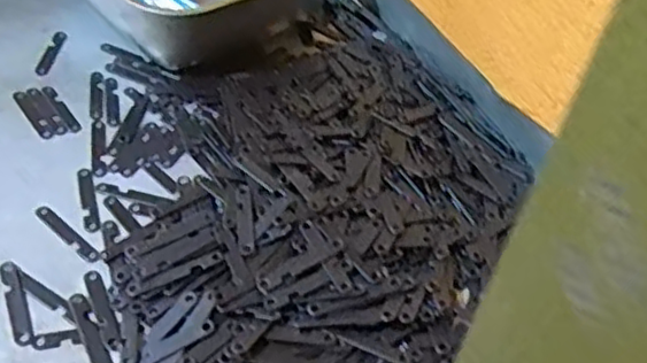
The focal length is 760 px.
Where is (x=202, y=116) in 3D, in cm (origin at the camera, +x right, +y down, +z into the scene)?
(-8.0, -4.3, 50.3)

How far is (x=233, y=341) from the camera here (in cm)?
37.4

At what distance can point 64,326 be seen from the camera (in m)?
0.379

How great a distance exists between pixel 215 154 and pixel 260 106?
4.9cm

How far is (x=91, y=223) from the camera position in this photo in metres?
0.431

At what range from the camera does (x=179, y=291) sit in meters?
0.391

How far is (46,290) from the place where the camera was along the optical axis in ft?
1.291

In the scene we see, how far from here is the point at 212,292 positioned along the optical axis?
0.391 meters

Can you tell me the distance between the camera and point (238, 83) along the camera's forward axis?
52.3 centimetres

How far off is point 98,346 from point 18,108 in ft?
0.651

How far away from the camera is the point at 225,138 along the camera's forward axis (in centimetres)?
48.2

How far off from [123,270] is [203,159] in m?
0.099

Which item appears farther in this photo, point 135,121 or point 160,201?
point 135,121

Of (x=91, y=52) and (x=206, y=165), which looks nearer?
(x=206, y=165)

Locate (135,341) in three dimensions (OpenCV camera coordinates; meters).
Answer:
(-0.093, 0.079, 0.375)

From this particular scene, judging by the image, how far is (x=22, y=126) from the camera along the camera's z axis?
1.583 feet

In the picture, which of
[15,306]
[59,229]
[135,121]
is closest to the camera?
[15,306]

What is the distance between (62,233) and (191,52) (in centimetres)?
16.4

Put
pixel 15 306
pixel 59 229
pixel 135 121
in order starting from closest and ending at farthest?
pixel 15 306, pixel 59 229, pixel 135 121

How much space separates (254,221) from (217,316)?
0.204 feet

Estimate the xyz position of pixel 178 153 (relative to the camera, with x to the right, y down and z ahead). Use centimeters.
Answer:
(-9.1, -1.8, 47.9)

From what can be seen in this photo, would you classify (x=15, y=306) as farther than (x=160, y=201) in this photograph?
No

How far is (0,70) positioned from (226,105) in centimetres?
15.7
